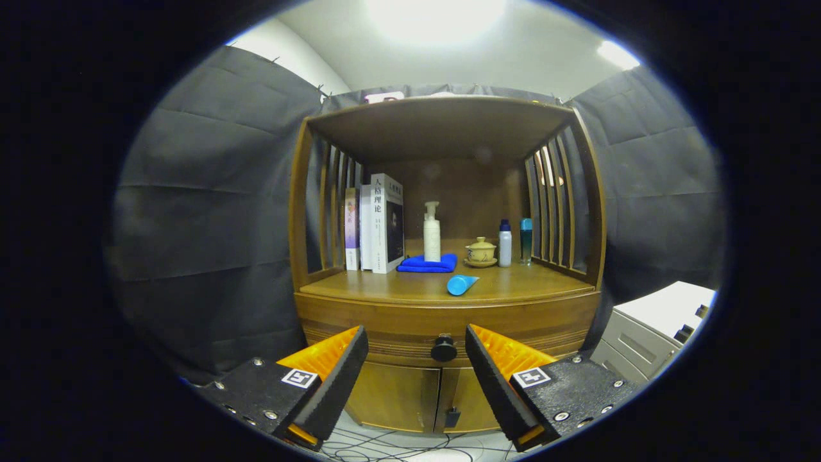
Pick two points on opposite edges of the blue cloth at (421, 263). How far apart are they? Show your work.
Physical span: about 13.4 cm
Opposite edges: (401, 263), (456, 263)
Span in pixels = 456 - 401 = 55 px
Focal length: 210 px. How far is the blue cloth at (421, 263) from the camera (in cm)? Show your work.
Distance = focal length * physical span / span in pixels = 210 * 13.4 / 55 = 51.2 cm
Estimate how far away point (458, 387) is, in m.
0.271
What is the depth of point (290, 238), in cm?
32.4
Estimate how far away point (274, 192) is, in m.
0.834
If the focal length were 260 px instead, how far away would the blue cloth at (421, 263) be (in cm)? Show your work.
Distance = focal length * physical span / span in pixels = 260 * 13.4 / 55 = 63.3 cm
